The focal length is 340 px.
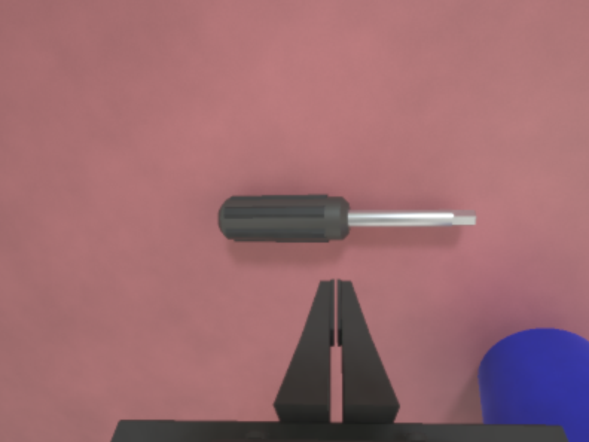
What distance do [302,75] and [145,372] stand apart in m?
0.22

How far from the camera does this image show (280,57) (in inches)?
6.00

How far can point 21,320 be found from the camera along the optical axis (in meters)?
0.26

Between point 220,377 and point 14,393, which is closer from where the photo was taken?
point 220,377

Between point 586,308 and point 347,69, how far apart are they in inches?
6.49

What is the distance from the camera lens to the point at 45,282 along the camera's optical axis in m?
0.24

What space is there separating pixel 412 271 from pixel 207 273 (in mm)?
116

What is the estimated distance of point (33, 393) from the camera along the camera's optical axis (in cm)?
28.3

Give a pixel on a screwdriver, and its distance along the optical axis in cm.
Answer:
[317, 218], 15.2 cm

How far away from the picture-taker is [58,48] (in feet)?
0.58

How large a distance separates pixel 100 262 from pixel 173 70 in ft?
0.41

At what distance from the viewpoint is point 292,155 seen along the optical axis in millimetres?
167

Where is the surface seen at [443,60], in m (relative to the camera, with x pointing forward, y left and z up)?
(0.136, -0.063, 0.067)

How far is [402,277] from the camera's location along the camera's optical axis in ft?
0.57

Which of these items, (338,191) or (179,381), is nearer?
(338,191)

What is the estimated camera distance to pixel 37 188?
0.690 ft

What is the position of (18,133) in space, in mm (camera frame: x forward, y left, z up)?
(200, 148, 48)
